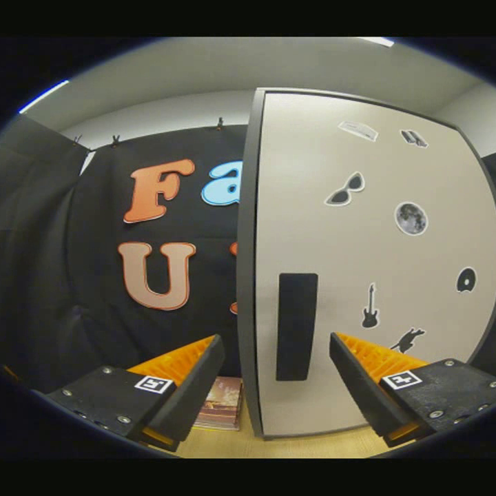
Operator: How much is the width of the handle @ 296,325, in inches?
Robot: 1.4 inches
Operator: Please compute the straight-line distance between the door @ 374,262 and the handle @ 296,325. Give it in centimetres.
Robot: 11.4 centimetres
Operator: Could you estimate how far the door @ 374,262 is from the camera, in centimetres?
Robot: 20.9 centimetres
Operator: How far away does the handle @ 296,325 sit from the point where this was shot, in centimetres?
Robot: 19.6 centimetres
